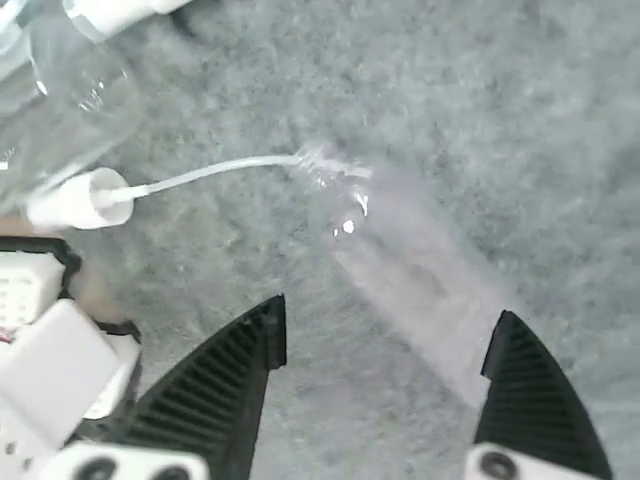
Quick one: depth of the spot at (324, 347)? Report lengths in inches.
8.4 inches or so.
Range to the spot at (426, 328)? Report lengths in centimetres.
Approximately 20.2 centimetres.
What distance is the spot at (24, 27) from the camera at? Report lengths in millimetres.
About 165 millimetres from the camera.
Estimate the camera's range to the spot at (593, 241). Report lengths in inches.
Close to 6.9 inches.
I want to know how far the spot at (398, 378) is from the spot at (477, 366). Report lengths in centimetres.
My estimate is 3.7 centimetres.
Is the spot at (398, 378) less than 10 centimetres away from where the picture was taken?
No.
